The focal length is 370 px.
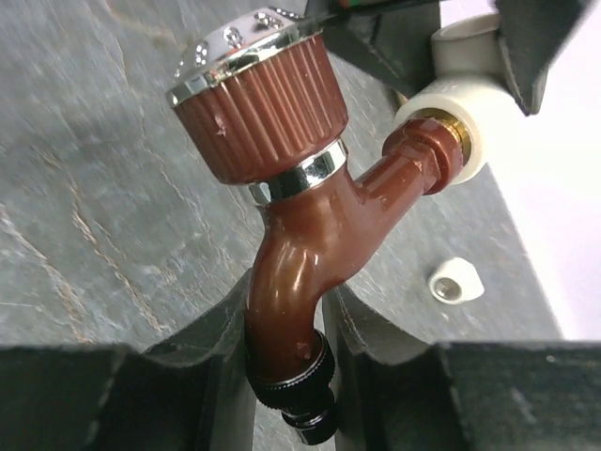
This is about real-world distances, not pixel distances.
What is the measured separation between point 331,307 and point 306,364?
17 millimetres

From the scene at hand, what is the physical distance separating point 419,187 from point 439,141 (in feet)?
0.06

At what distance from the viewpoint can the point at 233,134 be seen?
8.4cm

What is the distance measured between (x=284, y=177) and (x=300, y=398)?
59 mm

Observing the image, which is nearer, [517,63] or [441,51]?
[517,63]

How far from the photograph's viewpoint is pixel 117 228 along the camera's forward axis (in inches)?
7.72

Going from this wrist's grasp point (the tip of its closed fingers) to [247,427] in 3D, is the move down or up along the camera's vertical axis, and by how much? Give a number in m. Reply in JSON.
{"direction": "down", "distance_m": 0.031}

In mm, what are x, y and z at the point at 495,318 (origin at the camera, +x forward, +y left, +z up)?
(484, -261, -122)

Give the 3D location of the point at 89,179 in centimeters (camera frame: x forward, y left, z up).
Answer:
(19.3, 11.1, 2.5)

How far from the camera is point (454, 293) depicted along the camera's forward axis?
37.8 cm

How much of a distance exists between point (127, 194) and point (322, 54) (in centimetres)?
15.5

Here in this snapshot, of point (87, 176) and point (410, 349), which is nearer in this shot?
point (410, 349)

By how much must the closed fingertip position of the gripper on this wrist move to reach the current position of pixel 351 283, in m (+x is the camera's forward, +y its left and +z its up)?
(0.162, -0.047, -0.027)

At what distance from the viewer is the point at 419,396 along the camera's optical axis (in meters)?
0.04

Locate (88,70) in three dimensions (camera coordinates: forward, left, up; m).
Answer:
(0.209, 0.121, 0.089)

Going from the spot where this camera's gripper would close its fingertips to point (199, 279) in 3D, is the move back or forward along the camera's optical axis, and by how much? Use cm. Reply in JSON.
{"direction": "forward", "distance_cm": 7.0}

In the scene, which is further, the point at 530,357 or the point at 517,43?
the point at 517,43

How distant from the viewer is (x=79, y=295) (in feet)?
0.57

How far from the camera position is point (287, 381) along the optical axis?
0.318 ft

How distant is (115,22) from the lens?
22.9 centimetres

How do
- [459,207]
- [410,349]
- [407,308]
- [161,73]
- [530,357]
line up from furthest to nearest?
[459,207] > [407,308] > [161,73] > [410,349] > [530,357]

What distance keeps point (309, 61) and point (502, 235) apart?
604 millimetres

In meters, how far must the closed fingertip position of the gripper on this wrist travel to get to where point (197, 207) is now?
0.11

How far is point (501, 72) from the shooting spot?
125 millimetres

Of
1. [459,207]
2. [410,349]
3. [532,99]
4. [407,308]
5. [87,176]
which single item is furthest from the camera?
[459,207]

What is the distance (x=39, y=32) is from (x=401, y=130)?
20.2cm

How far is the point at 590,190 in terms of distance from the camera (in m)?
0.59
